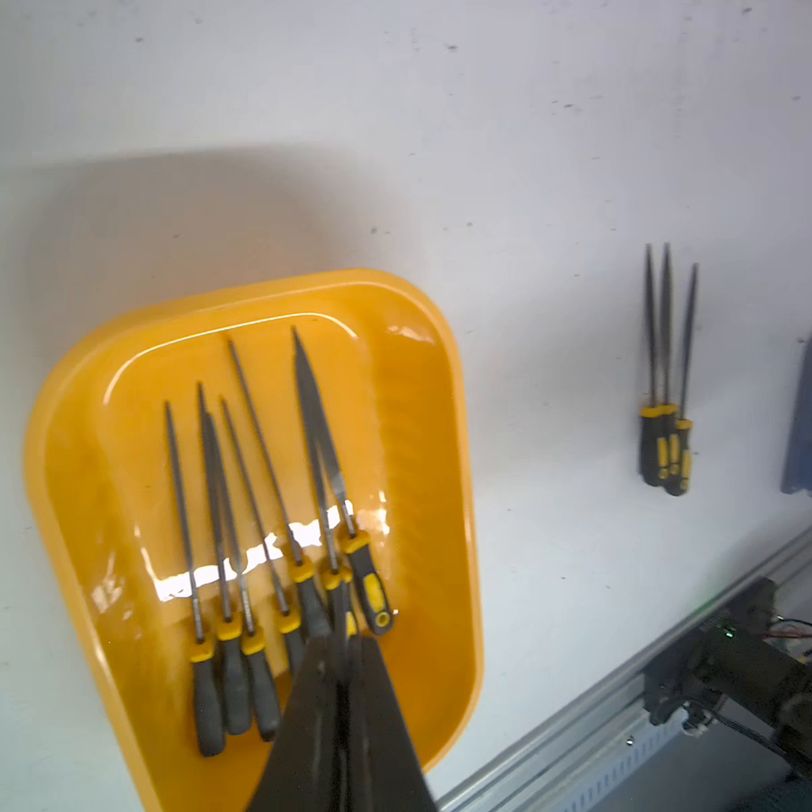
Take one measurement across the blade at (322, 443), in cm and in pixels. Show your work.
True size ~ 10.5 cm
Edge pixels: (295, 347), (347, 531)
Size in the image = sqrt((347 - 295)**2 + (531 - 347)**2) = 191 px
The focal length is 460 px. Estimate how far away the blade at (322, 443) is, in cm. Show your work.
Depth = focal length * true size / size in the image = 460 * 10.5 / 191 = 25.3 cm
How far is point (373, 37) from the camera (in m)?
0.222
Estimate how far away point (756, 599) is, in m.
0.492
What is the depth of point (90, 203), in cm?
18.9
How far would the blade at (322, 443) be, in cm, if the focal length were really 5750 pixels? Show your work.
Depth = focal length * true size / size in the image = 5750 * 10.5 / 191 = 316.1 cm
